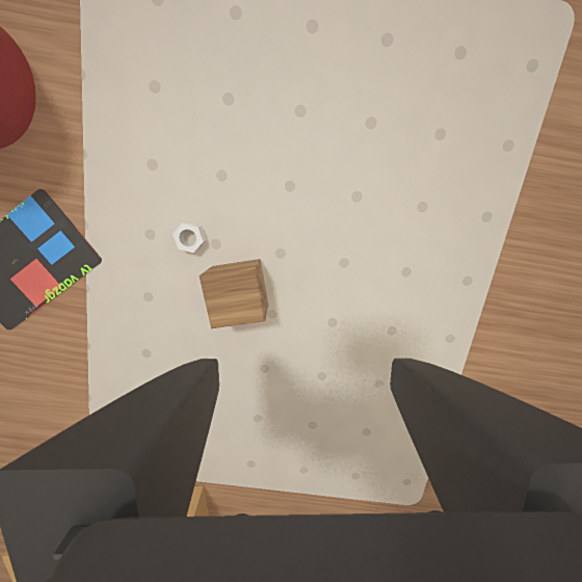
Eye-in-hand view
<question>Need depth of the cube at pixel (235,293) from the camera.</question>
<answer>It's 6.8 inches away.</answer>
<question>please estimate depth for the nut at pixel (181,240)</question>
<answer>The nut at pixel (181,240) sits about 7.5 inches away.</answer>
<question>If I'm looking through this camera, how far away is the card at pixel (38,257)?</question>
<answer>7.8 inches, roughly.</answer>
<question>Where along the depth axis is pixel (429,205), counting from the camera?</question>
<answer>I'd estimate 7.5 inches.</answer>
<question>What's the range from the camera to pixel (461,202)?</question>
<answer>7.5 inches from the camera.</answer>
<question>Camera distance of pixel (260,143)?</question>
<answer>Approximately 7.2 inches.</answer>
